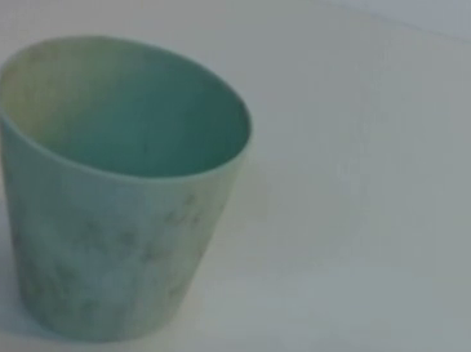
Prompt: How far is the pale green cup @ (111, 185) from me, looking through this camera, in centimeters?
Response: Approximately 22.3 cm.

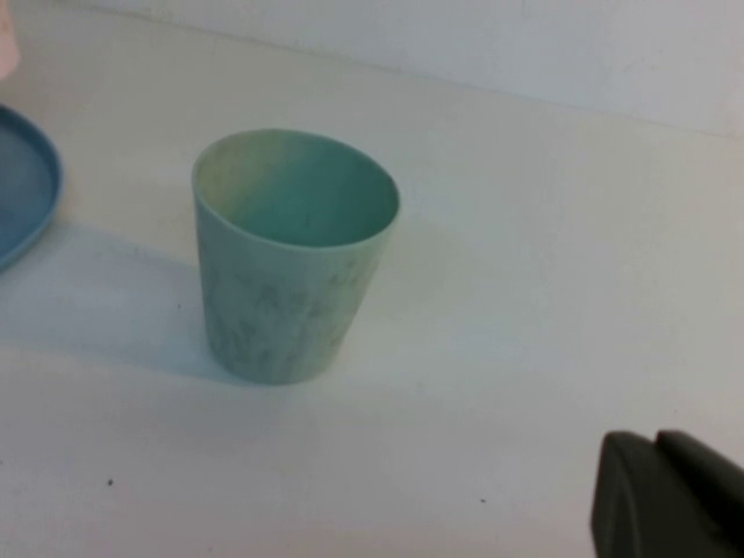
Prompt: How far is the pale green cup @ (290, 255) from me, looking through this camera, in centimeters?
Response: Approximately 24.0 cm.

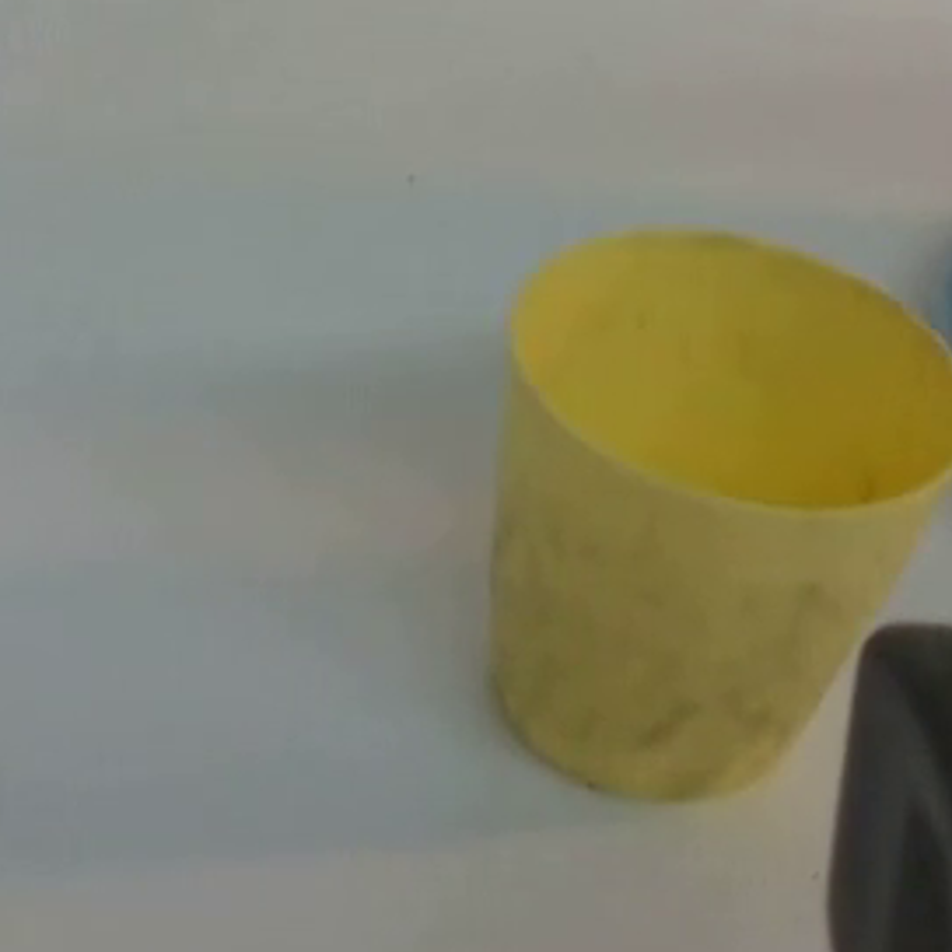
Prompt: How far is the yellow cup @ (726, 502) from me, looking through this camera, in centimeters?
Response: Approximately 33.7 cm.

